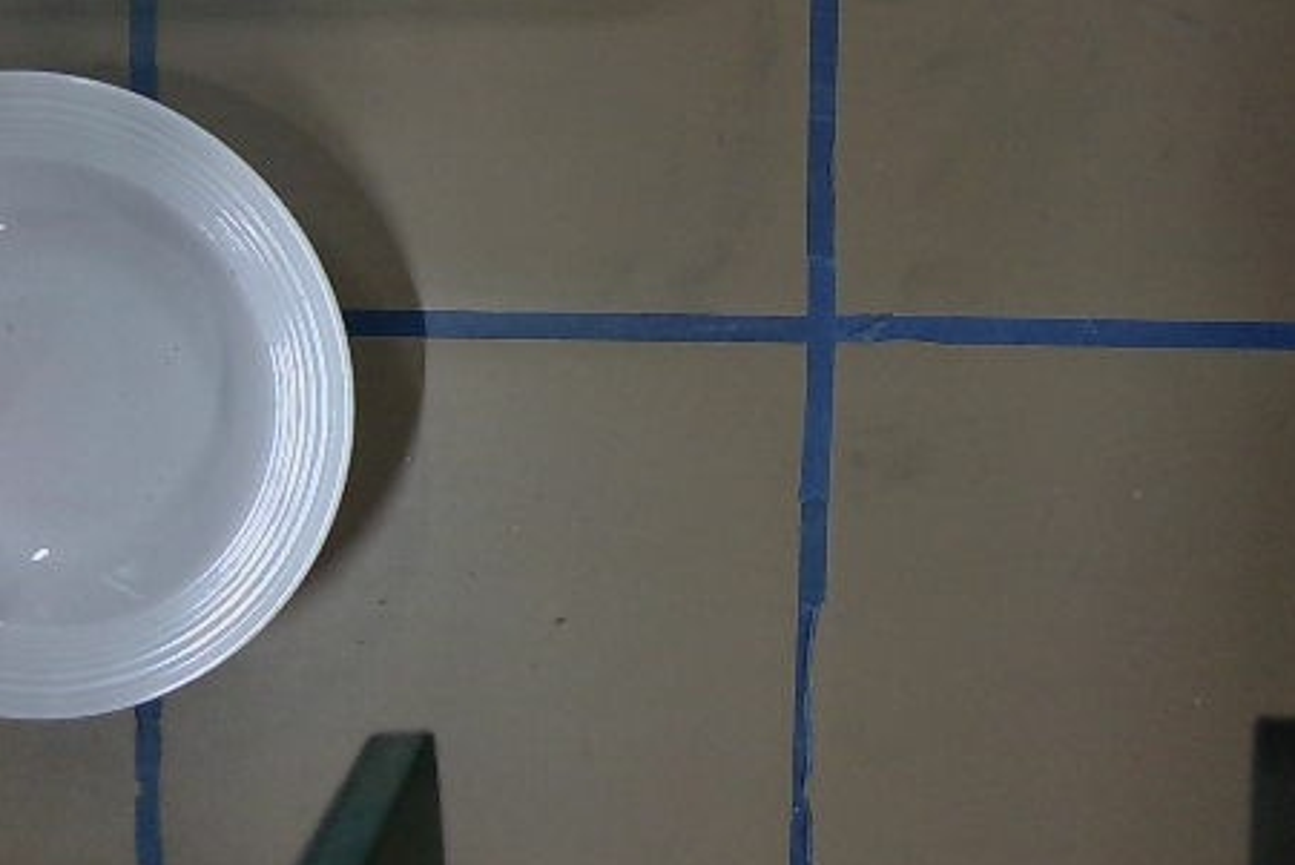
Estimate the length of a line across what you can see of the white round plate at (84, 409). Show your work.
Actual size ~ 22.2 cm
Edge pixels: (83, 81), (83, 714)
Size in the image = 714 - 81 = 633 px
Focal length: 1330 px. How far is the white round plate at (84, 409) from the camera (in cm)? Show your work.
Distance from the camera = focal length * actual size / size in the image = 1330 * 22.2 / 633 = 46.6 cm
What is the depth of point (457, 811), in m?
0.498
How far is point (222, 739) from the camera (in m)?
0.494
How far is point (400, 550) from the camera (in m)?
0.490
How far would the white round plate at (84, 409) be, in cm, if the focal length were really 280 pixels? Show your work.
Distance from the camera = focal length * actual size / size in the image = 280 * 22.2 / 633 = 9.8 cm
